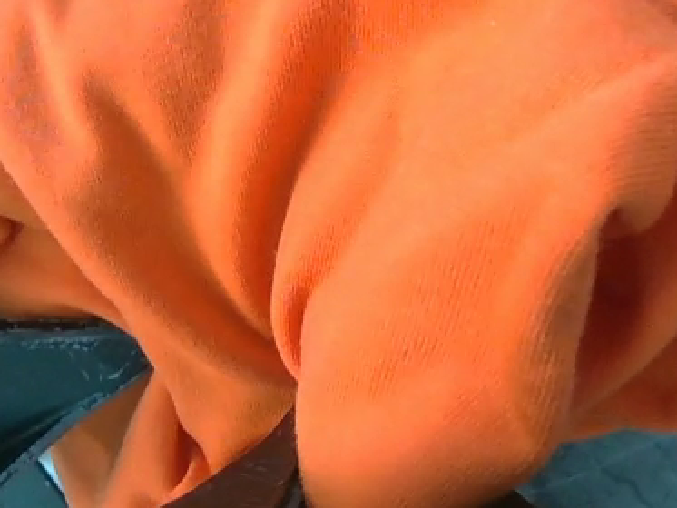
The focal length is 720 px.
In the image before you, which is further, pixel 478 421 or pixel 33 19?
pixel 33 19

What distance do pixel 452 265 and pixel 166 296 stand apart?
0.06 metres

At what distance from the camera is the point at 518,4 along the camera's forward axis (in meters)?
0.09

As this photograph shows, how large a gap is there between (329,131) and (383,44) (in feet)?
0.05

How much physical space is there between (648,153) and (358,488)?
48 mm

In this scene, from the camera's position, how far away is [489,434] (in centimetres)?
7.4

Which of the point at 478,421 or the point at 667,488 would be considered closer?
the point at 478,421

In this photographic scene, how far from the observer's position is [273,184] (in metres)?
0.11

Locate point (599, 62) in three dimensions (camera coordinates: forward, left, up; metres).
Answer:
(0.077, -0.029, 0.021)

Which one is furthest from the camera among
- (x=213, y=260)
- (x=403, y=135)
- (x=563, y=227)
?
(x=213, y=260)

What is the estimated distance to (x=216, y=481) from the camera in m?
0.09

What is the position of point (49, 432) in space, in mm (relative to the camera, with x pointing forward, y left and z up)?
(166, 66, -41)

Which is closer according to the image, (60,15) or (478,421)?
(478,421)

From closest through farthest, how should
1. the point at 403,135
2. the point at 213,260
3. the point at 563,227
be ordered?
1. the point at 563,227
2. the point at 403,135
3. the point at 213,260

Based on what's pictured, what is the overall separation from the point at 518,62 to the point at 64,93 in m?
0.07

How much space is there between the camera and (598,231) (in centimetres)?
7.2

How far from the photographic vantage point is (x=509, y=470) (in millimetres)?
75

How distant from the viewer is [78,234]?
0.12 metres

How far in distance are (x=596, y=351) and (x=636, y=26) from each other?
0.127 feet

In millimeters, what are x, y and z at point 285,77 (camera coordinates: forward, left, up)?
(102, 7, 25)

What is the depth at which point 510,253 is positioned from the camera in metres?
0.07

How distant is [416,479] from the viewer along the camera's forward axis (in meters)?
0.08

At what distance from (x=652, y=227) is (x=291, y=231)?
50 millimetres
